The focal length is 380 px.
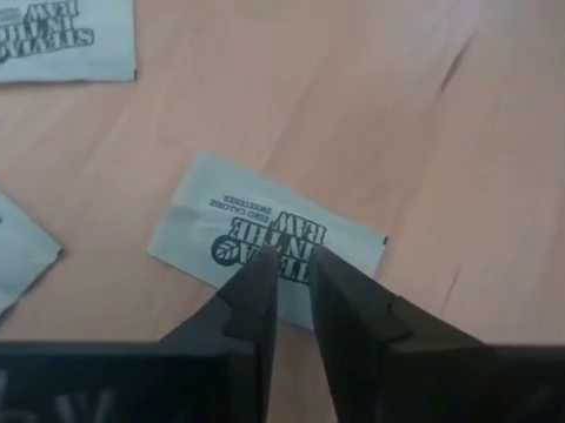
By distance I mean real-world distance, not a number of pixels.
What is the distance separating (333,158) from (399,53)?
4.7 centimetres

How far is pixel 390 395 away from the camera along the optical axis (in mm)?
62

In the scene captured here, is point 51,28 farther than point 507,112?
No

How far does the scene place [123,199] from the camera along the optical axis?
106 mm

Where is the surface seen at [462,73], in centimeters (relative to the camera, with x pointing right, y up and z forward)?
(6.2, 4.8, 13.7)

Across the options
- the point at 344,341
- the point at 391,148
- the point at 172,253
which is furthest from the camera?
the point at 391,148

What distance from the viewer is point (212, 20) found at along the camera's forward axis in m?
0.124

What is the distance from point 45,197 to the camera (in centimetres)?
10.2

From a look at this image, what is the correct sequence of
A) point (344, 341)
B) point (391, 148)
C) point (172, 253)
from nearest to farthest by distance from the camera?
point (344, 341) → point (172, 253) → point (391, 148)

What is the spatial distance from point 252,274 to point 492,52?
12.1 centimetres

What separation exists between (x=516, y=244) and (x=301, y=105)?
8.1cm

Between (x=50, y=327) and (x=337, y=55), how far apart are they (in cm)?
11.9

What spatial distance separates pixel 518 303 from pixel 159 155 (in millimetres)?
117

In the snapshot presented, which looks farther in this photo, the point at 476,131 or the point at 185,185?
the point at 476,131

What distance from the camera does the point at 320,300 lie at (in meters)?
0.097

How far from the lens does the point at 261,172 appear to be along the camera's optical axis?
0.379 feet

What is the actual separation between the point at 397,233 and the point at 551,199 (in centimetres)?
5.6

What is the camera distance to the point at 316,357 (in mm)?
107

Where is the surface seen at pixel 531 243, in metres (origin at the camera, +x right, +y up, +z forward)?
(0.078, -0.010, 0.127)

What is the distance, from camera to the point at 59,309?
9.7 cm

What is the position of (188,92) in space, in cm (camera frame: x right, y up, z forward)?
(-2.9, 3.7, 11.7)

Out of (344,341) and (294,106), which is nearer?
(344,341)

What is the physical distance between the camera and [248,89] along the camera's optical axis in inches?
4.76
